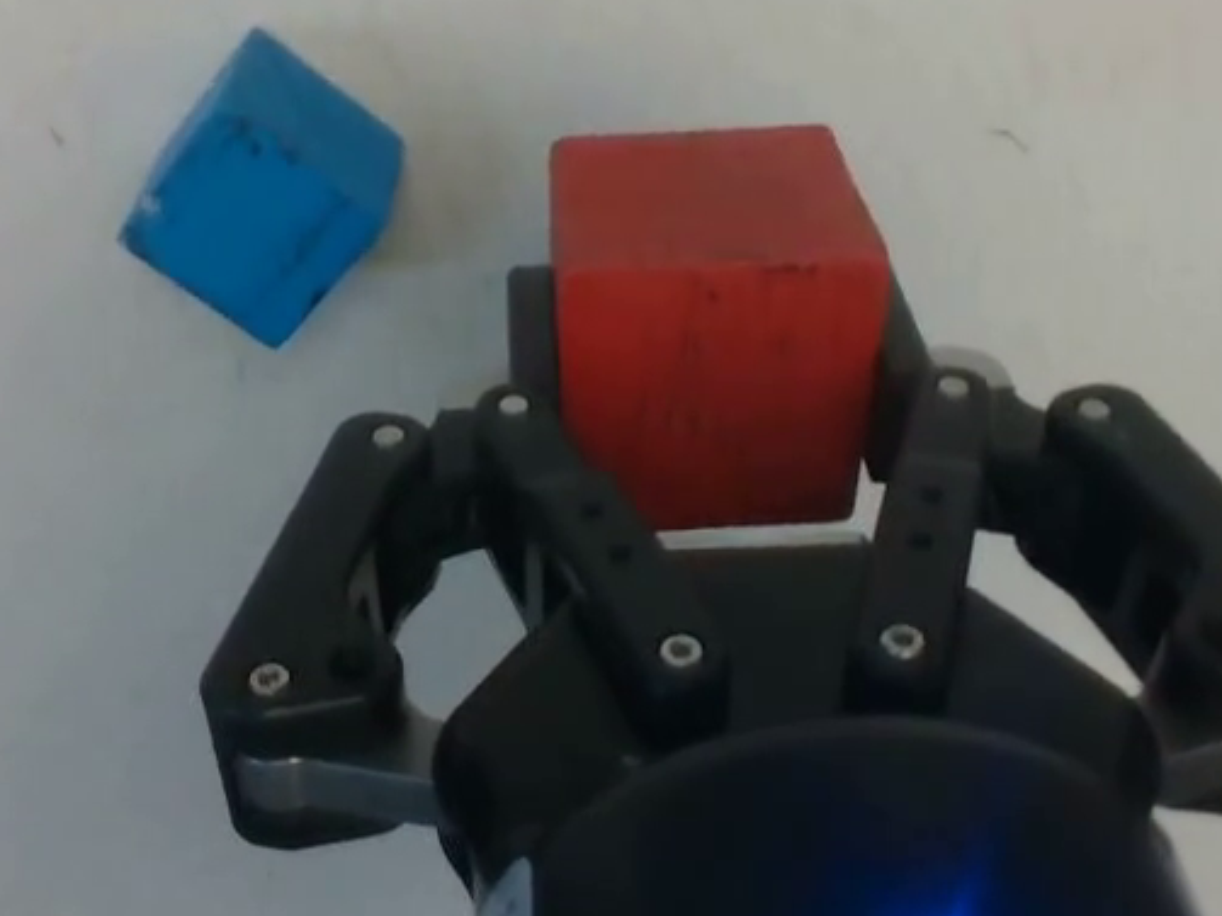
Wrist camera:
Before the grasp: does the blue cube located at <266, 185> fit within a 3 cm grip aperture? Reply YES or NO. NO.
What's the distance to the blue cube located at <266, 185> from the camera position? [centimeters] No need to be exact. About 36 cm.
